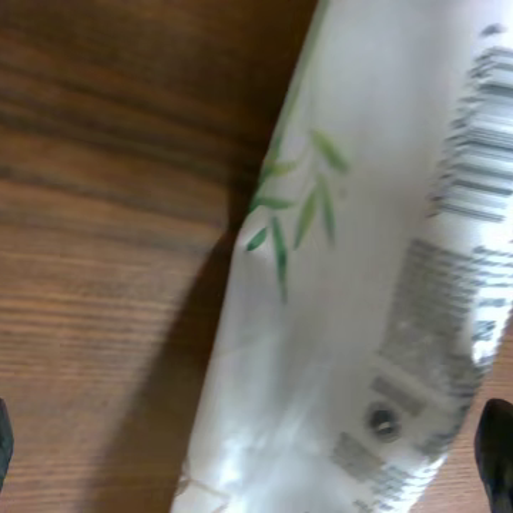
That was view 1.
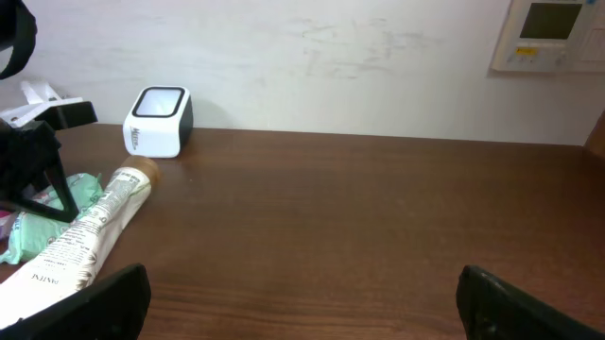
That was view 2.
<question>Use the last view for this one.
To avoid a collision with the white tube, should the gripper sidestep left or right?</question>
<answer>Right</answer>
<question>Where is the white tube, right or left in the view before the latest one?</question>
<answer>Right</answer>
